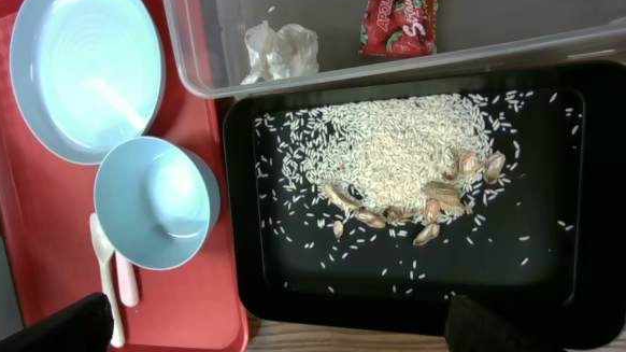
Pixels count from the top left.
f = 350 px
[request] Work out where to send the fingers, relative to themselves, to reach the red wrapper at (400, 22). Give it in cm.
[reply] 8.9 cm to the right, 7.3 cm up and 21.1 cm forward.
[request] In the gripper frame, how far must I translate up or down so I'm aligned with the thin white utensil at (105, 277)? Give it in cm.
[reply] Move 18.4 cm down.
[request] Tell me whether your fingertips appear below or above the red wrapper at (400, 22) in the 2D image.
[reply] In the 2D image, the fingertips are below the red wrapper at (400, 22).
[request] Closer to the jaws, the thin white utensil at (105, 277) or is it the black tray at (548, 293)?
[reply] The black tray, it's closer.
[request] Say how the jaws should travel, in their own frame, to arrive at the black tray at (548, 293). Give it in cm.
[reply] Move 20.6 cm to the right, 11.5 cm down and 13.5 cm forward.
